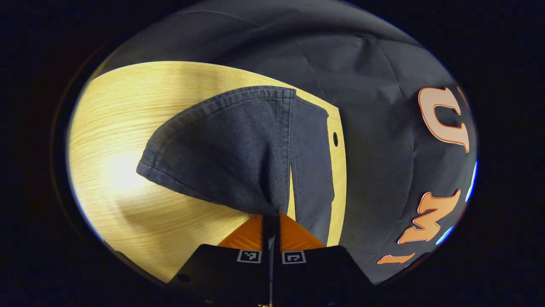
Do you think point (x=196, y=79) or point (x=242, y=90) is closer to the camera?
Point (x=196, y=79)

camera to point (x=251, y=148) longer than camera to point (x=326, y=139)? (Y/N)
N

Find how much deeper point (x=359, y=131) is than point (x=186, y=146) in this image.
~17.0 inches

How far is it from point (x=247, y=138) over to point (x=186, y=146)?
~2.9 inches

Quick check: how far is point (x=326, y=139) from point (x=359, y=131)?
~12.2 inches

